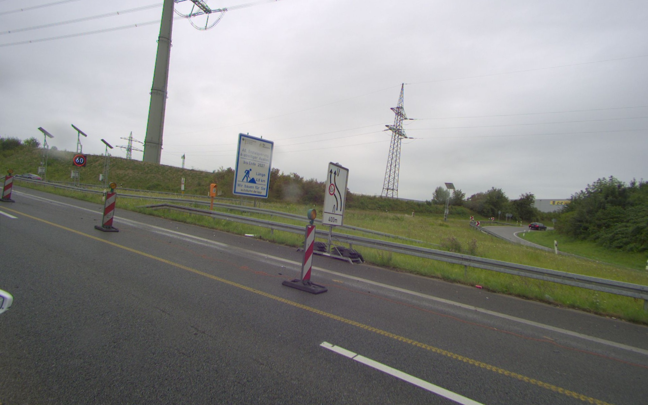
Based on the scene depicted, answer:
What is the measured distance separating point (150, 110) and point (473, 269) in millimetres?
84248

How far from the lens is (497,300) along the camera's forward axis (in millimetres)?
7615

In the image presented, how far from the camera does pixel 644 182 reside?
43.8 meters

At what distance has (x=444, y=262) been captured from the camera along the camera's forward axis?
12563 mm

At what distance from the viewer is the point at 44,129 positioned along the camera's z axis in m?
37.2

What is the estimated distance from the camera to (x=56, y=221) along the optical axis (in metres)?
10.9

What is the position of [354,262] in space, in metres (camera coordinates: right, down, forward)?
(0.92, 1.57, 10.62)

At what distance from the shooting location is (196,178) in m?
63.6

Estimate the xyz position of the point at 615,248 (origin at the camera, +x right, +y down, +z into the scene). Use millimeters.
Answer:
(27353, 3310, 31391)

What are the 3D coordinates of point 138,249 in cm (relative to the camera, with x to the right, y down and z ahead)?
(-450, 88, 802)

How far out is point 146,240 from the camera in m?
9.53

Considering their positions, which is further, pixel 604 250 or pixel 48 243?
pixel 604 250

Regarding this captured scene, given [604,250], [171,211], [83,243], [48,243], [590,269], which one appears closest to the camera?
[48,243]

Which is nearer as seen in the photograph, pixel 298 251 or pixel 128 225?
pixel 298 251

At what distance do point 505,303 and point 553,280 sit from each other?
7.73ft

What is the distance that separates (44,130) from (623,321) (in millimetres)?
49995

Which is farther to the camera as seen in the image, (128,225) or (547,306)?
(128,225)

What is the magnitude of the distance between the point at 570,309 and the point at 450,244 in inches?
275

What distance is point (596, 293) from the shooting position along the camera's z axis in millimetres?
8934

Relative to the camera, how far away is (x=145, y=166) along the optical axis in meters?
64.3

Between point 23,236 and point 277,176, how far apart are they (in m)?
59.6

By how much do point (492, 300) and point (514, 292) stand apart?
63.3 inches

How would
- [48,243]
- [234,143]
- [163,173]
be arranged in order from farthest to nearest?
[163,173] > [234,143] > [48,243]
